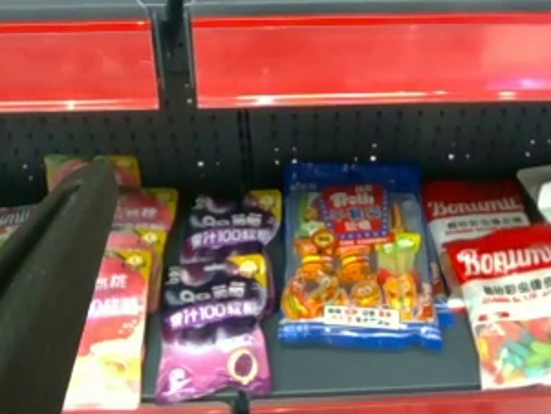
From the camera, how far is the surface at (399,308) (centimetres)?
=> 58.2 cm.
Range to the surface at (110,352) (centimetres)?
=> 57.0 cm.
Is the surface at (302,206) nearer than 30 cm to the camera or not? (Y/N)
=> N.
Is the camera closer to the surface at (114,380) than to the surface at (317,132)? (Y/N)
=> Y.
If you stretched a string from the surface at (399,308) straight to the surface at (257,314), how long would it be (centimetres)?
=> 14.1 cm.
Is the surface at (257,314) more than 80 cm from where the picture was taken? (Y/N)
=> N.
Find the real distance, not the image one, between the surface at (317,132) and the surface at (110,352). [centimetres]
=> 32.7 cm.
